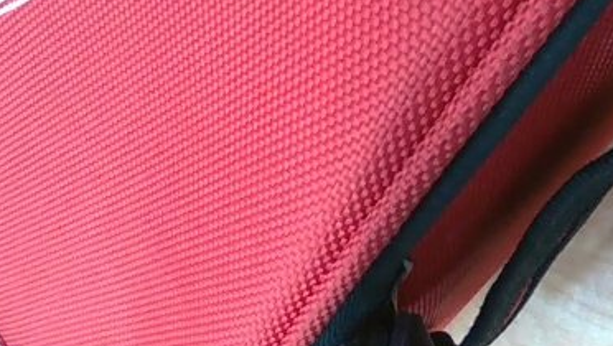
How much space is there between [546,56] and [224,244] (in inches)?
2.39

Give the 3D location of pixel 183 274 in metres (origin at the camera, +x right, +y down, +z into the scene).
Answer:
(-0.021, 0.018, 0.129)

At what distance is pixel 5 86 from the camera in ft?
0.496

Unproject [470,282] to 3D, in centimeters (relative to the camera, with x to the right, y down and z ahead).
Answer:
(3.3, 2.2, 13.7)

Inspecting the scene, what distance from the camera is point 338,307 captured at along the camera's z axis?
11.2 centimetres

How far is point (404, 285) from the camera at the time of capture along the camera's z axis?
0.398 feet

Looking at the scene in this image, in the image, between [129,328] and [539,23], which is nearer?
[539,23]

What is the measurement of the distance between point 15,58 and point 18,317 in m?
0.055

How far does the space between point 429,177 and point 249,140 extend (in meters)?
0.030

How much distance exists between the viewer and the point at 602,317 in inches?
7.09

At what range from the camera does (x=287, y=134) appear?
111 millimetres

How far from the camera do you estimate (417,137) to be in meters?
0.100

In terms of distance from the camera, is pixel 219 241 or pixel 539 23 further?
pixel 219 241

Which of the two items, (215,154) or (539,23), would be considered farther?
(215,154)

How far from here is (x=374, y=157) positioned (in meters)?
0.103

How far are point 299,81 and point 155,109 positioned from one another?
3.1 centimetres

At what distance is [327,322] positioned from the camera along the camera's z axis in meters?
0.114

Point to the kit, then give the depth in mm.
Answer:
[226, 89], 116 mm
